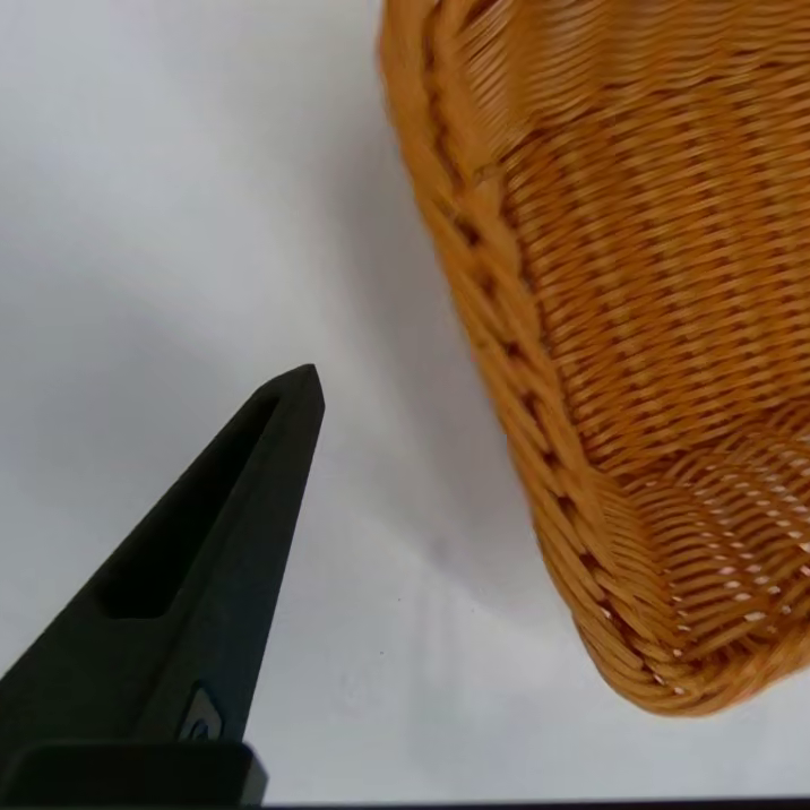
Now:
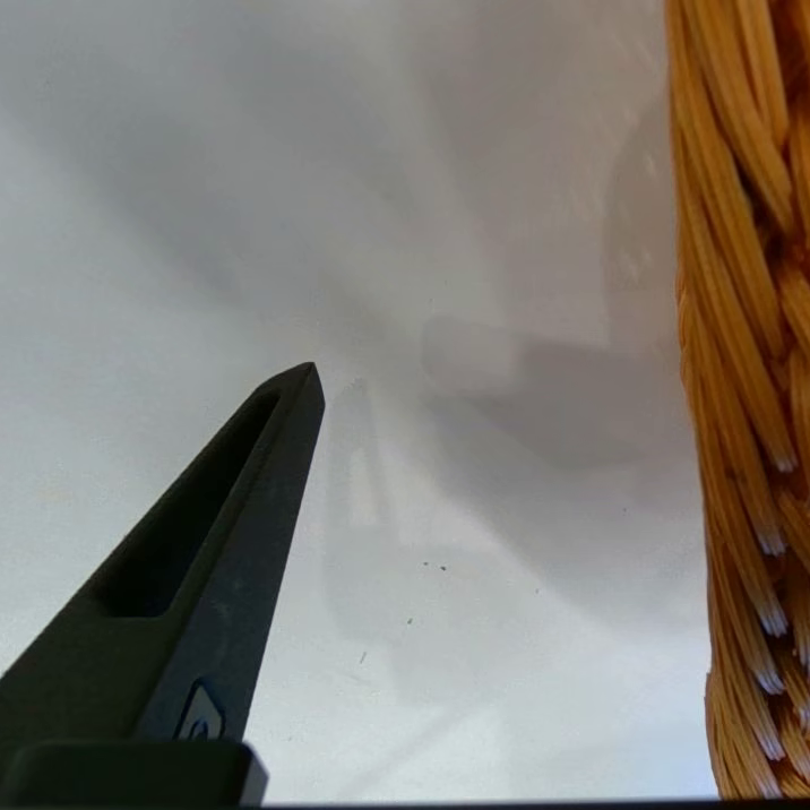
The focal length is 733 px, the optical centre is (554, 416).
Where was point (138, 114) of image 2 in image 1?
[171, 292]
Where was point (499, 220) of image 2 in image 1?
[394, 328]
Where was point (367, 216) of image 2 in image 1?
[311, 336]
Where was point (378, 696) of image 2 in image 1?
[360, 728]
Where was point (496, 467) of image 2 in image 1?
[422, 505]
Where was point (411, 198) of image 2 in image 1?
[337, 322]
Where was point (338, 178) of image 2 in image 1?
[291, 315]
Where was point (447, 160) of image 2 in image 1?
[356, 296]
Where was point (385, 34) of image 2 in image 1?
[310, 231]
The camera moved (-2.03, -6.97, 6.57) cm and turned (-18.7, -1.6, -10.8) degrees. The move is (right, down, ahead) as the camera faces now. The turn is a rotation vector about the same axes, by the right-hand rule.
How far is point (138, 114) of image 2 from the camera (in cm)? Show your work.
Same point in image 1: (171, 292)
Lens distortion: small
Corrected for the turn = (171, 292) rotated by (18.7, 1.6, 10.8) degrees = (204, -54)
Shift in y = -54 - 114 = -168 px
Pixels from centre = -54 - 416 = -470 px
Depth = (focal length * move down - pixels from centre * move ahead) / shift = (733 * (-6.97) - (-470) * 6.57) / (-168) = (-5109.01 - (-3087.9)) / (-168) = -2021.11 / (-168) = 12.0 cm
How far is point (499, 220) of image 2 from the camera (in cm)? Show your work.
Same point in image 1: (394, 328)
Lens distortion: small
Corrected for the turn = (394, 328) rotated by (18.7, 1.6, 10.8) degrees = (445, 37)
Shift in y = 37 - 220 = -183 px
Pixels from centre = 37 - 416 = -379 px
Depth = (focal length * move down - pixels from centre * move ahead) / shift = (733 * (-6.97) - (-379) * 6.57) / (-183) = (-5109.01 - (-2490.03)) / (-183) = -2618.98 / (-183) = 14.3 cm
